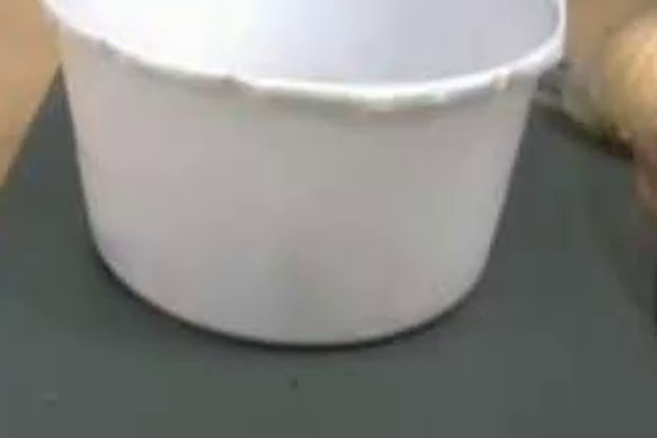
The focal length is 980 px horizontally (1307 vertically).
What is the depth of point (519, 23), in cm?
44.2
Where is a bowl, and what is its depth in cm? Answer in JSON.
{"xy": [300, 109], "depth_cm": 33.7}
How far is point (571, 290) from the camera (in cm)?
42.9
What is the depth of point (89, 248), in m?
0.46
